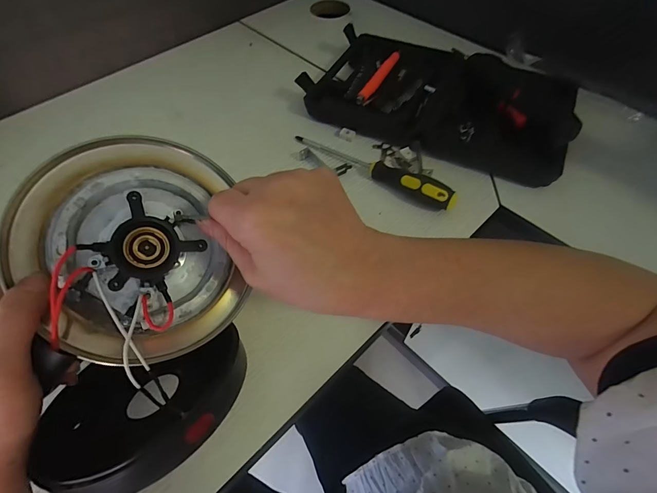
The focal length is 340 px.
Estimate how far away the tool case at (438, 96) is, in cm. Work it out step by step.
Edge pixels: (295, 78), (564, 161)
Actual size across the line of sight ~ 39.7 cm
Apparent size = sqrt((564 - 295)**2 + (161 - 78)**2) = 282 px
Depth = focal length * actual size / apparent size = 340 * 39.7 / 282 = 47.9 cm
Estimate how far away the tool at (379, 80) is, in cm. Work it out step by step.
Edge pixels: (398, 52), (358, 102)
Actual size across the line of sight ~ 9.5 cm
Apparent size = sqrt((398 - 358)**2 + (102 - 52)**2) = 64 px
Depth = focal length * actual size / apparent size = 340 * 9.5 / 64 = 50.5 cm
